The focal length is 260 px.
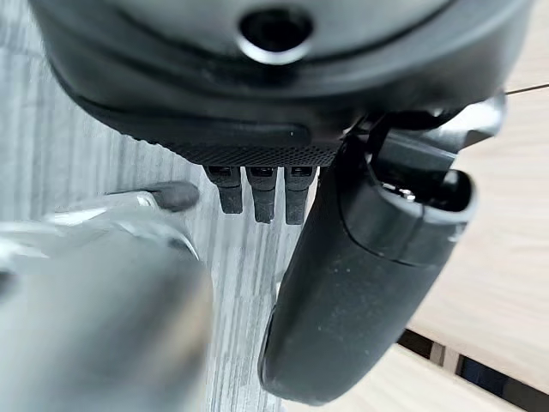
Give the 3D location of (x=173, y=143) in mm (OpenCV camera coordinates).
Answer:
(-30, -20, 70)

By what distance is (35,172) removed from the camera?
18.12 inches

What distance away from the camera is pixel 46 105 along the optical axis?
1.493ft

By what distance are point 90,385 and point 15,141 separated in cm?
52.3

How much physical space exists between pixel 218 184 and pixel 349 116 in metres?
0.110

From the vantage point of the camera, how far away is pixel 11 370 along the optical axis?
11.7 centimetres

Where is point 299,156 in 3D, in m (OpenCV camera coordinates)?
(0.004, -0.019, 0.082)

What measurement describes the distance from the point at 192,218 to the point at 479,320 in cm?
59.5

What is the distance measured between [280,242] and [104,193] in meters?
0.450

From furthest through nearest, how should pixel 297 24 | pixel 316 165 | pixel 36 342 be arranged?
pixel 36 342 → pixel 316 165 → pixel 297 24

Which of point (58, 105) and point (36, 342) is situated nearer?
point (36, 342)

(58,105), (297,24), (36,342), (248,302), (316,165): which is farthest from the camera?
(248,302)

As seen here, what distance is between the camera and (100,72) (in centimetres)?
4.5

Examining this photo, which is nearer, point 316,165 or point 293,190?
point 316,165

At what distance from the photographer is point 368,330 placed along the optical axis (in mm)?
65

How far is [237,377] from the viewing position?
0.767 m

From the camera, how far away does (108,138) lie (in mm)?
509

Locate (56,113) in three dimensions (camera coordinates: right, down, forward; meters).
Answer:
(-0.412, -0.185, 0.464)

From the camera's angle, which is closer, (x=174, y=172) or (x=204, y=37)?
(x=204, y=37)

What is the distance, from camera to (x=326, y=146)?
0.065 meters

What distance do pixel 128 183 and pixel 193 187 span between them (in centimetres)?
12.9

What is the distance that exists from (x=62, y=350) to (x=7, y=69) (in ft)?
1.801

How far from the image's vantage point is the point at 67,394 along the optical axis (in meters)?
0.123
